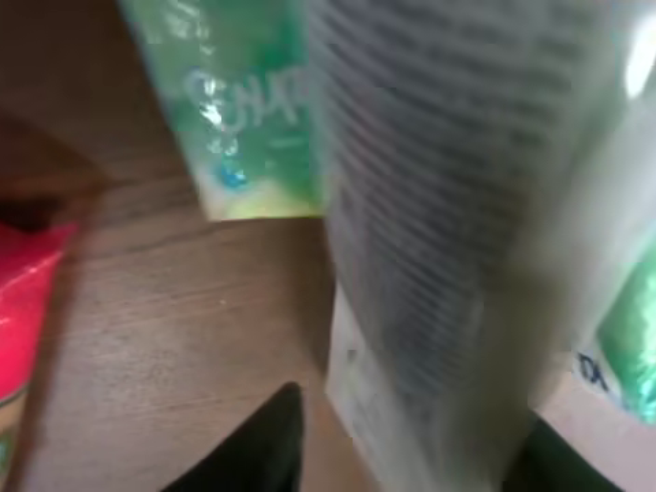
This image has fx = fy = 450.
How far does the arm still need to advance before the fingertips are even with the snack bag at 8,258?
=> 3.6 centimeters.
Sideways adjustment for the snack bag at 8,258?
=> Left by 10.6 centimeters.
In the wrist camera, up or down from the end effector centerline, how far is the snack bag at 8,258?
=> Up by 1.7 centimeters.
